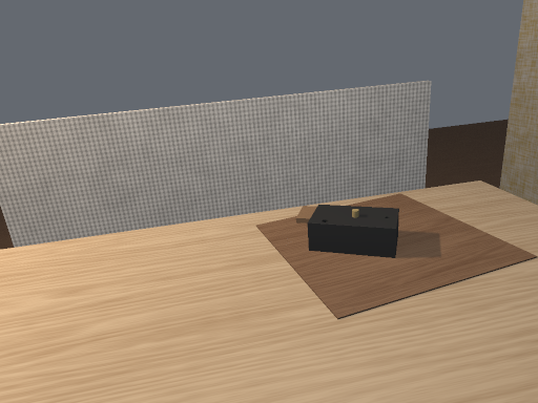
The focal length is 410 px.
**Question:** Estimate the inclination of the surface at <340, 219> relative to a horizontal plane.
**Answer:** About 1°

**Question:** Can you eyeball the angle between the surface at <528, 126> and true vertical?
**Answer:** About 0°

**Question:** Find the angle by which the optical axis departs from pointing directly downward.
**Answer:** About 69°

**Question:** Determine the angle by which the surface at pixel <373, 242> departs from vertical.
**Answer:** About 0°

